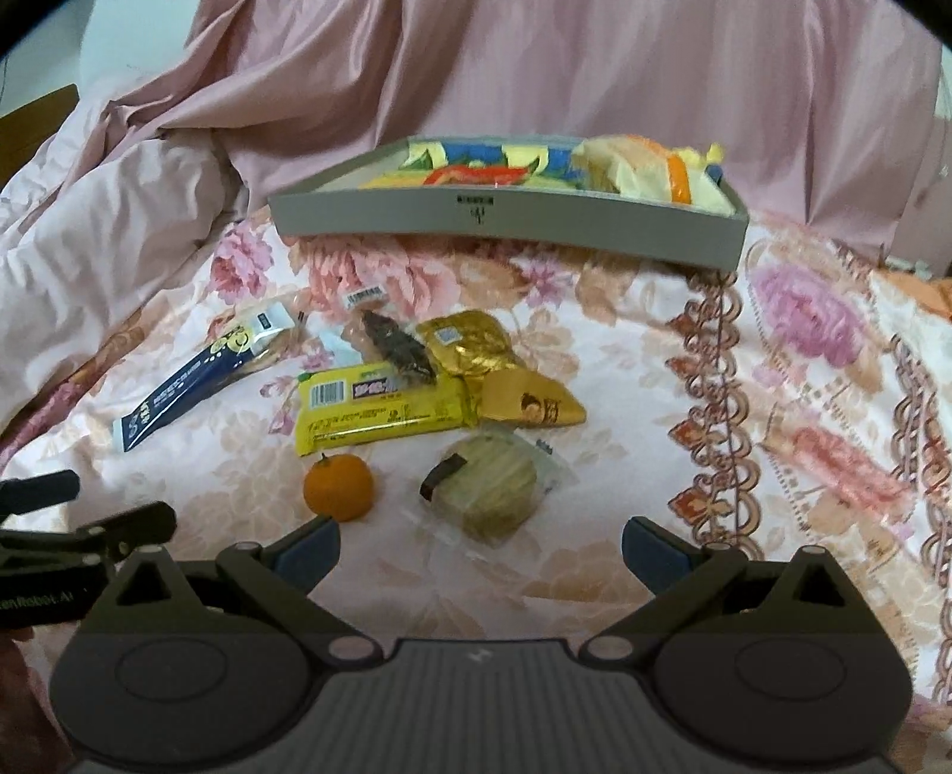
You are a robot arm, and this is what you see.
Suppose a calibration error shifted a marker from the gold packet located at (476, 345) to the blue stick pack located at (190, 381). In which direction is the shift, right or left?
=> left
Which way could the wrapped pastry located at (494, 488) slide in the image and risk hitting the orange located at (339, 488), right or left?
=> left
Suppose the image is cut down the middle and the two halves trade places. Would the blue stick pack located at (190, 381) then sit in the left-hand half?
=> no
